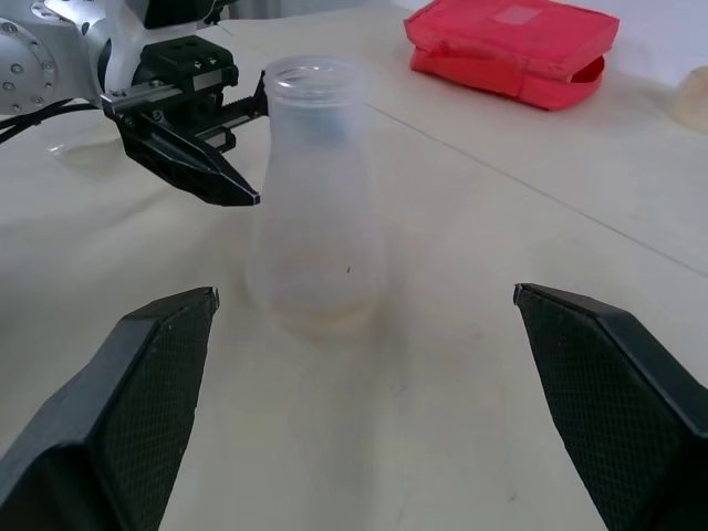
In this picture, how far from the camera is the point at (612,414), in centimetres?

Roughly 6.8 cm from the viewpoint.

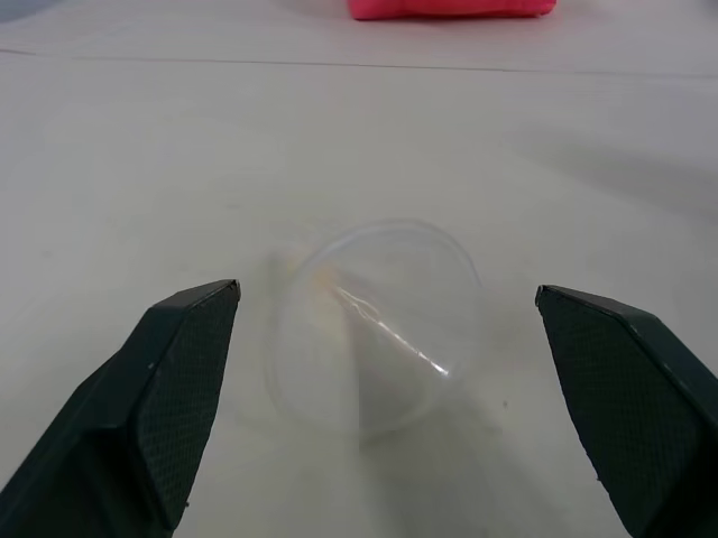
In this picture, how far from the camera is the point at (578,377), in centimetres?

Roughly 8.4 cm from the viewpoint.

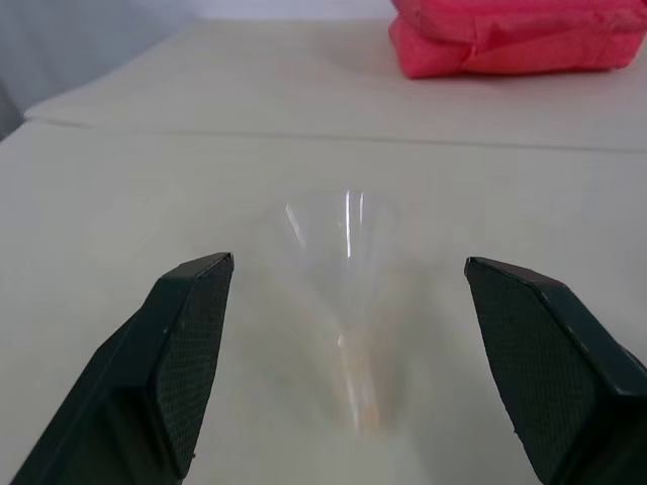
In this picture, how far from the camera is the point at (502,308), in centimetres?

Roughly 8.4 cm from the viewpoint.

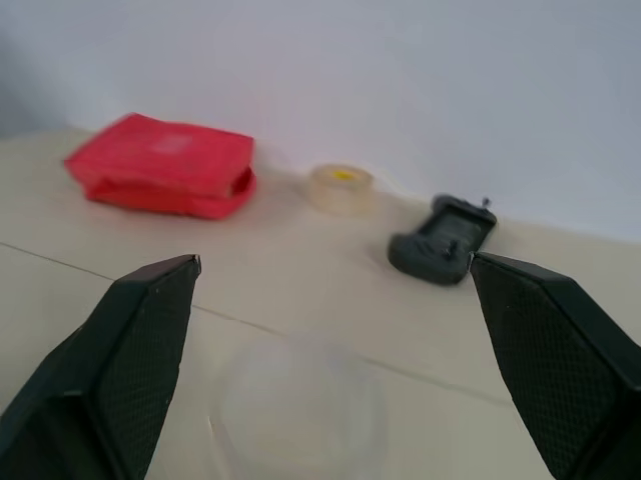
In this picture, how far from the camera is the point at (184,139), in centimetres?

Roughly 68.5 cm from the viewpoint.

